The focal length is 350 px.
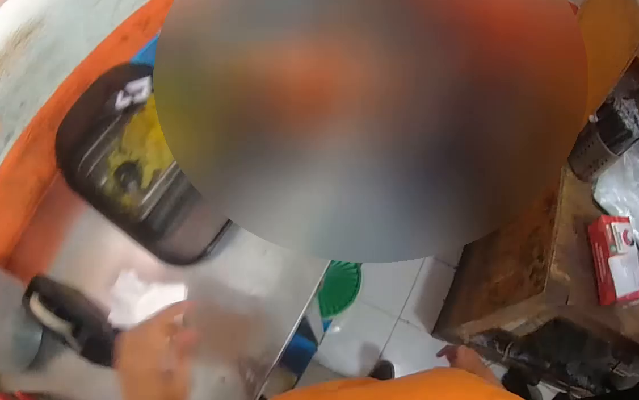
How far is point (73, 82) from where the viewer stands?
1.991ft

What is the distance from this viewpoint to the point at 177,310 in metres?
0.294

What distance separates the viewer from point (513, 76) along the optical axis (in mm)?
783

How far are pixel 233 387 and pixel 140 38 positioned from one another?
823 mm

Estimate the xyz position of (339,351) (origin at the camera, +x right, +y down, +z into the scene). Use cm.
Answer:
(8.2, 56.0, 121.4)

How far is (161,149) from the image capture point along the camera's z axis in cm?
62.5

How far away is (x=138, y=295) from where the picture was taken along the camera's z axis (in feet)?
1.631

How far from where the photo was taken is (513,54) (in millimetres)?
754

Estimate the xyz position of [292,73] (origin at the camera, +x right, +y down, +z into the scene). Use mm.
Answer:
(-52, -259, 680)

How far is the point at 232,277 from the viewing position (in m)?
0.541

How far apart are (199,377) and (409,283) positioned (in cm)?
101.9

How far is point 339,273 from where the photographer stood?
0.990 meters

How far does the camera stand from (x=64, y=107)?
2.003 feet

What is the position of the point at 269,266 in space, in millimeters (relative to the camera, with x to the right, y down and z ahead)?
(-80, 106, 551)

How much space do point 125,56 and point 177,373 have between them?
780 mm
